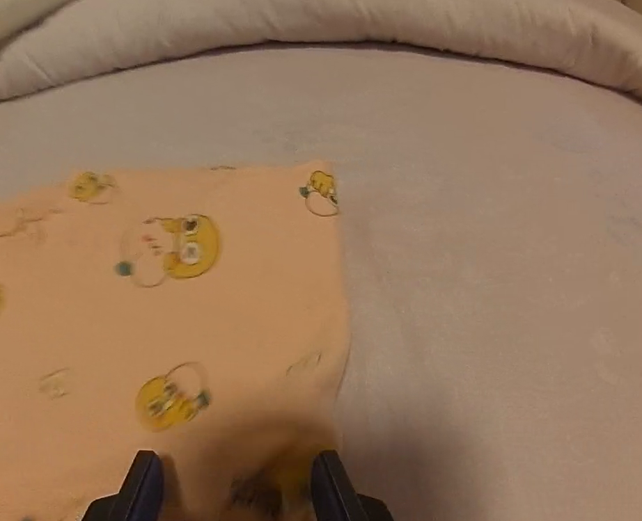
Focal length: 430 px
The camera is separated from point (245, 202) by 18.1 centimetres.
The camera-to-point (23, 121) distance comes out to 28.9 centimetres.
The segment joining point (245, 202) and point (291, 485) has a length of 11.8 centimetres.
